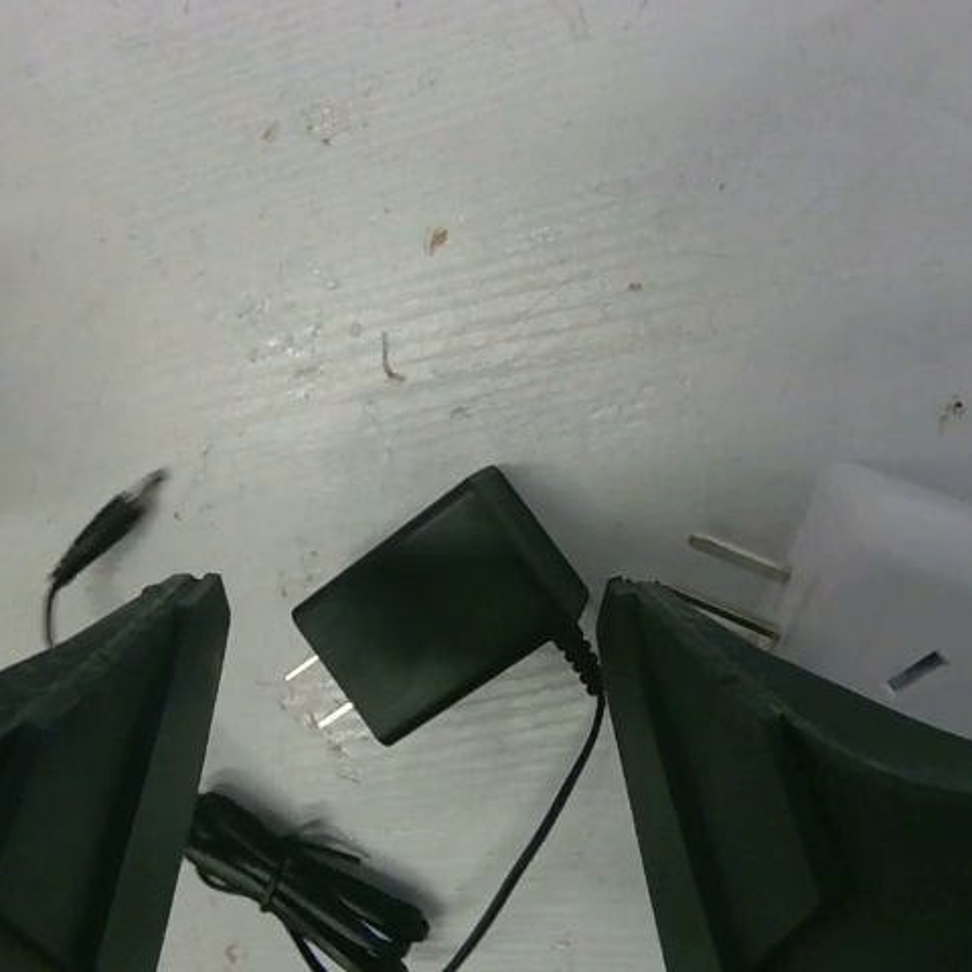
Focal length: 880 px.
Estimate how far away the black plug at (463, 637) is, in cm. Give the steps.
Physical size: about 5.1 cm
Opposite edges: (361, 714), (567, 561)
Apparent size = sqrt((567 - 361)^2 + (714 - 561)^2) = 257 px
Distance from the camera = focal length * physical size / apparent size = 880 * 5.1 / 257 = 17.5 cm
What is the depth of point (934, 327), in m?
0.163
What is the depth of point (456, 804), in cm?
20.3
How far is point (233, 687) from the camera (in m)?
0.216
